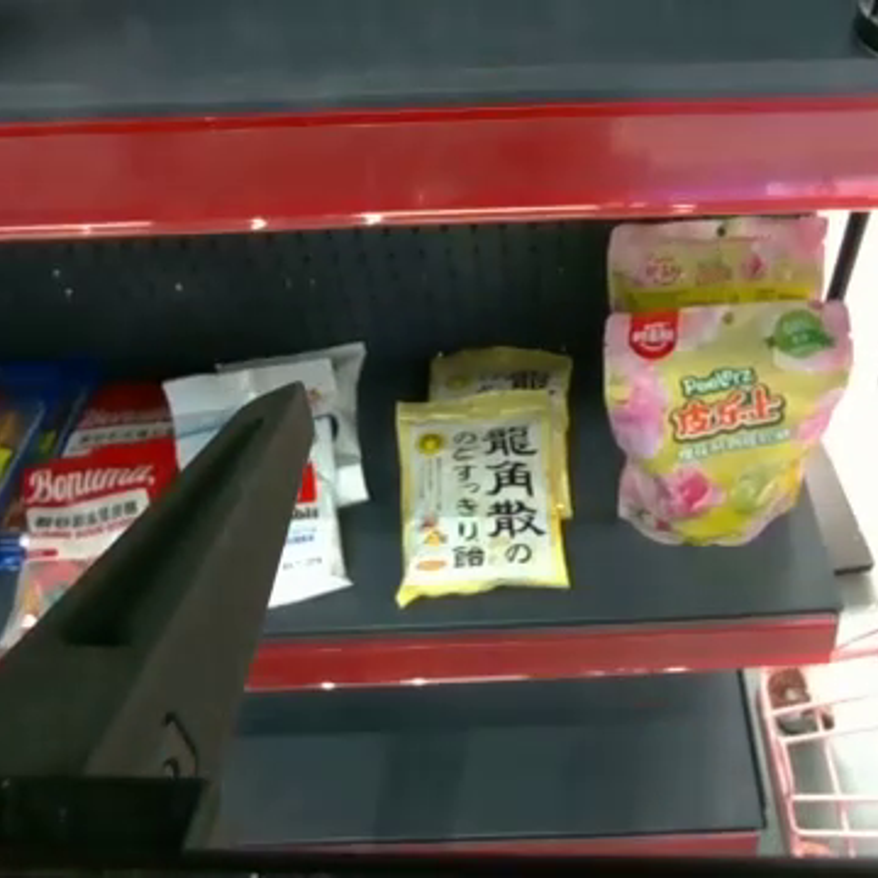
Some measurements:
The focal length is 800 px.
Q1. how wide the yellow packet at pixel 476,440 is?
A1. 0.120 metres

